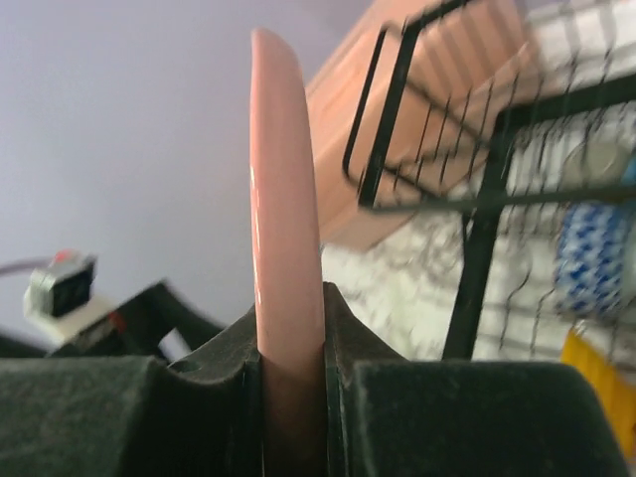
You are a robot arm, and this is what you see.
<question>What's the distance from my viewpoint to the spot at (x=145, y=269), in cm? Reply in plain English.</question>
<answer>The estimated depth of the spot at (x=145, y=269) from the camera is 73.2 centimeters.</answer>
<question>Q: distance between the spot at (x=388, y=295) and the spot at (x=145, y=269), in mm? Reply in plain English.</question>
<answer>Between the spot at (x=388, y=295) and the spot at (x=145, y=269), the distance is 451 millimeters.</answer>
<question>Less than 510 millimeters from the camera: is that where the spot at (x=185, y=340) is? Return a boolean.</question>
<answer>true</answer>
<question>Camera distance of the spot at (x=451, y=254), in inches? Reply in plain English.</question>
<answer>The camera sees the spot at (x=451, y=254) at a depth of 22.1 inches.</answer>
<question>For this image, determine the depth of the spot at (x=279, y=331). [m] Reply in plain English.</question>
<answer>The spot at (x=279, y=331) is at a depth of 0.086 meters.</answer>
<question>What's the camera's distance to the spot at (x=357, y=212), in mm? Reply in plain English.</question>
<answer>Measured from the camera, the spot at (x=357, y=212) is 590 millimeters away.</answer>
